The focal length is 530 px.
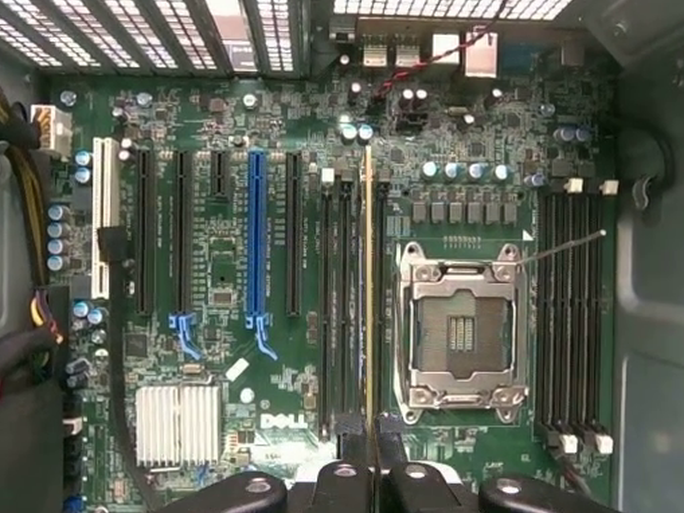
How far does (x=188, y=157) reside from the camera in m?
0.29

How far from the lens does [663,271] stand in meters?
0.28

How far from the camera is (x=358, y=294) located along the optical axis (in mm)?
299

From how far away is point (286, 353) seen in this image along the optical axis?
0.977ft

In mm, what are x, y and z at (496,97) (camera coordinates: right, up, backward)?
(86, 89, -295)

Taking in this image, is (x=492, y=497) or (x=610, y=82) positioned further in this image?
(x=610, y=82)

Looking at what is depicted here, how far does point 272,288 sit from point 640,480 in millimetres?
228

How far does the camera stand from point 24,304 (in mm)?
278

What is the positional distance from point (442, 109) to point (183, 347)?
0.640 feet

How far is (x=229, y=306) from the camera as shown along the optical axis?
296mm

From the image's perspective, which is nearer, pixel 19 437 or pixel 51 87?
pixel 19 437

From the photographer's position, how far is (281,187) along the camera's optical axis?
0.30m

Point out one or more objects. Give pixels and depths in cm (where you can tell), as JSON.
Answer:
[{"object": "ram", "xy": [370, 290]}, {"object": "open metal processor socket", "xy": [462, 331], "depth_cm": 30.1}, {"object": "green motherboard", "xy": [231, 102], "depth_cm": 29.6}, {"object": "silver finned heatsink", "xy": [179, 421], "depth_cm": 28.7}]

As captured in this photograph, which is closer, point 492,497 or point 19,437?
point 492,497

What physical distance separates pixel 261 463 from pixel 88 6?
9.50 inches

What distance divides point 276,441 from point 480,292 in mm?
142

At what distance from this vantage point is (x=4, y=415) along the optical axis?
22.0 centimetres

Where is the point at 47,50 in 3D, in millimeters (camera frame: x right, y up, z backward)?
(-146, 102, -258)
